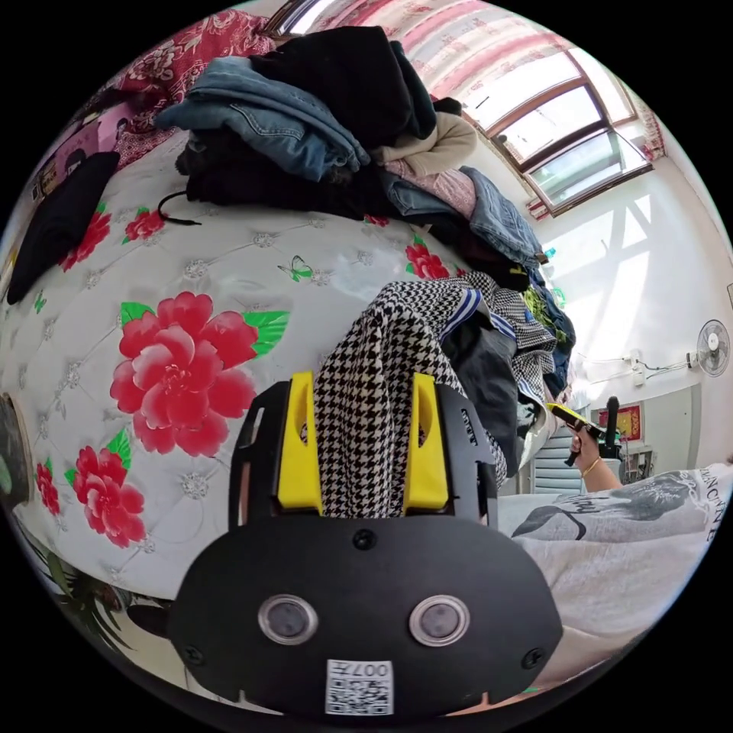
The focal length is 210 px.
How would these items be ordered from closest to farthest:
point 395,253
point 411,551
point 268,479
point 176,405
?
1. point 411,551
2. point 268,479
3. point 176,405
4. point 395,253

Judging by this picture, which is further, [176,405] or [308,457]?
[176,405]

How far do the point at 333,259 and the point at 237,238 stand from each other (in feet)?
0.520

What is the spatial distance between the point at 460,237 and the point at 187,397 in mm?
677

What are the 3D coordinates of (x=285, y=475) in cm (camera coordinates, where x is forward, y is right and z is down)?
(6.7, -2.9, 3.5)

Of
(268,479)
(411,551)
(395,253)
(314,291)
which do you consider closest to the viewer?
(411,551)

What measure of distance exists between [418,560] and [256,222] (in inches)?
16.35

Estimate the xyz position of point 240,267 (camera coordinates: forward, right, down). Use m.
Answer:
(0.244, -0.176, -0.145)

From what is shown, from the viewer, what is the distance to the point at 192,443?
17.8 centimetres

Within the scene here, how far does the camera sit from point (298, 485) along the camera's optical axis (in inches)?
2.52

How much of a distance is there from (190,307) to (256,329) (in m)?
0.094

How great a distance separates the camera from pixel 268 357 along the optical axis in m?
0.242

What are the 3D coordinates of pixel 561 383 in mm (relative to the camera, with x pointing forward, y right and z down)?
(700, 830, 44)

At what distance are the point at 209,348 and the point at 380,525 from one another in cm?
25.5

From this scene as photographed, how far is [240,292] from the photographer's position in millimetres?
238

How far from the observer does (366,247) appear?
37.1 cm

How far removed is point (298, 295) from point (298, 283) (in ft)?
0.066

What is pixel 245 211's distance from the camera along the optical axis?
0.856 ft

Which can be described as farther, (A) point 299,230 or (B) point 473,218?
(B) point 473,218

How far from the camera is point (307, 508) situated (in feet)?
0.199

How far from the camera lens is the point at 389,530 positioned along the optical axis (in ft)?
0.158

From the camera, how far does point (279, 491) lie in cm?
6.2

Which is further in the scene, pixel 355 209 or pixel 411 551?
pixel 355 209
